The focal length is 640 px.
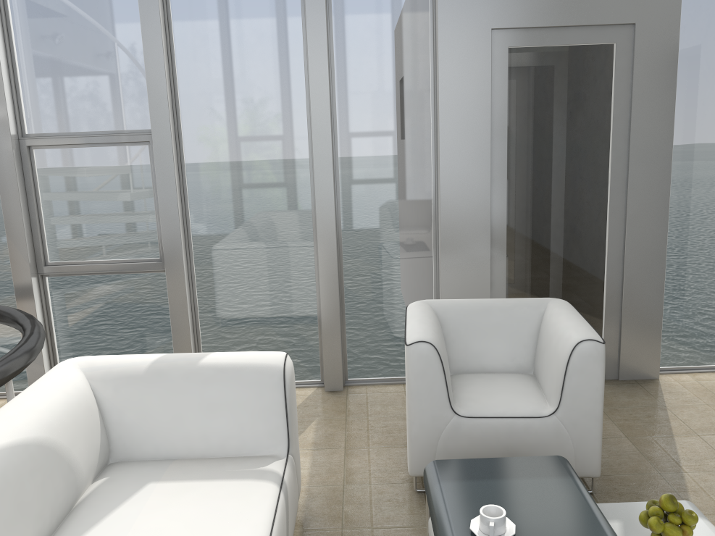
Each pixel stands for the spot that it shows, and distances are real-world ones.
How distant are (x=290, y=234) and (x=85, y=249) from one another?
125 cm

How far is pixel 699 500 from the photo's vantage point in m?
2.67

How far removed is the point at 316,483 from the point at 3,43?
298 centimetres

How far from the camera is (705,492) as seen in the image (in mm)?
2731

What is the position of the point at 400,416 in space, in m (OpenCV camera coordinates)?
(0.24, 0.83, 3.59)

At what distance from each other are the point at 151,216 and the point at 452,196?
1.80 meters

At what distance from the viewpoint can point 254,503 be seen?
2.10 m

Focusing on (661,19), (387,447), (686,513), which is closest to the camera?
(686,513)

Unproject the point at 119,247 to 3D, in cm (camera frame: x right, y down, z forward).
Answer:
(-145, -13, 392)

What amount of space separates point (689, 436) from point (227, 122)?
3021mm

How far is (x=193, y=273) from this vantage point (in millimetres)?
3948

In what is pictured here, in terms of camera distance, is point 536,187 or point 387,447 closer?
point 387,447

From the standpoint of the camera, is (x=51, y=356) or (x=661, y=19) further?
(x=51, y=356)

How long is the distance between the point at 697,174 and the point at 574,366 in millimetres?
1933

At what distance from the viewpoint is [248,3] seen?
12.0ft

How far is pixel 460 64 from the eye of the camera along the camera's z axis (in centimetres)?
360

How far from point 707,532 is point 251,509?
1.44m

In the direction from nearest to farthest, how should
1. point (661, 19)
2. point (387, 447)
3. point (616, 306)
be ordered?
point (387, 447) < point (661, 19) < point (616, 306)

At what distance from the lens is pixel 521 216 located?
12.5ft

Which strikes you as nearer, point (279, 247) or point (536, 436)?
point (536, 436)

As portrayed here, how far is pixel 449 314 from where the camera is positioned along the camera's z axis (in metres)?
3.19

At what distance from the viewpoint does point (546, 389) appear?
285 cm

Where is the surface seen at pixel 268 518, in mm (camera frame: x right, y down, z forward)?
(-282, 791, 2030)
